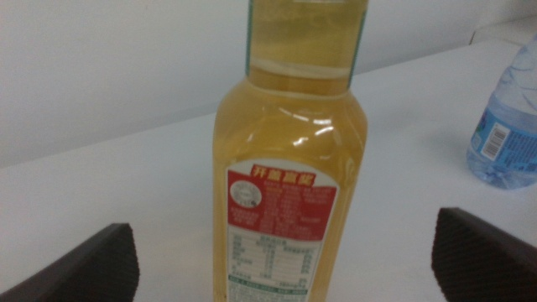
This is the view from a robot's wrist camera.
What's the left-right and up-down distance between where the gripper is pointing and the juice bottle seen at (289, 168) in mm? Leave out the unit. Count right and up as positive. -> [+2, +16]
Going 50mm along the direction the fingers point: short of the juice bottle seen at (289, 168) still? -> no
